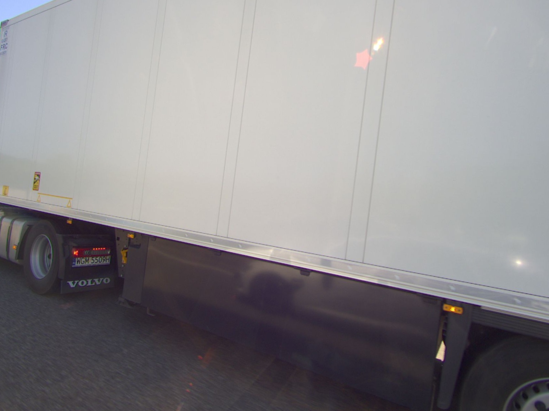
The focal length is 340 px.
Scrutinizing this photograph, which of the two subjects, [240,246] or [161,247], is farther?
[161,247]

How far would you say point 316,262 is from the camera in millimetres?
2362

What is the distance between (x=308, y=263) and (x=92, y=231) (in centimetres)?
425

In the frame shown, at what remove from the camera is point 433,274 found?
2056mm

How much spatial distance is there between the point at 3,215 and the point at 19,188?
3.08ft

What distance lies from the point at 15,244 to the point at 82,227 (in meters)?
0.91

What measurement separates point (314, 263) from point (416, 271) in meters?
0.67

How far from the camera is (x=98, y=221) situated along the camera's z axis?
12.8ft

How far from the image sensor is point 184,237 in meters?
3.15

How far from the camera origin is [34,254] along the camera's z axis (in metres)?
4.78

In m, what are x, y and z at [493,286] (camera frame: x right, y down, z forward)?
(1.26, 0.44, 1.91)

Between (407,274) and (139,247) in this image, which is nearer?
(407,274)

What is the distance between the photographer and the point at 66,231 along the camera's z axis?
182 inches

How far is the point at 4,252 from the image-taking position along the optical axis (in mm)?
5236

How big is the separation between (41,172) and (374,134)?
15.1 feet

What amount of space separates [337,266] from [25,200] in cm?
476

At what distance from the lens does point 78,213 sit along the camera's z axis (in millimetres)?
4162

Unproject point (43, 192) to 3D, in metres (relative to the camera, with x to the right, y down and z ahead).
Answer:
(-3.11, -0.17, 4.60)

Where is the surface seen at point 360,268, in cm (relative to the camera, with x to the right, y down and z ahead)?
(56, 40, 219)

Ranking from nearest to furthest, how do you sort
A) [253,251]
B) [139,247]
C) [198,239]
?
[253,251] → [198,239] → [139,247]

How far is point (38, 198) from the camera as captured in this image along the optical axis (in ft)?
15.4

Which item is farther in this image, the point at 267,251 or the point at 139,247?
the point at 139,247

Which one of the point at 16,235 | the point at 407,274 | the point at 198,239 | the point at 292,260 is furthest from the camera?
the point at 16,235
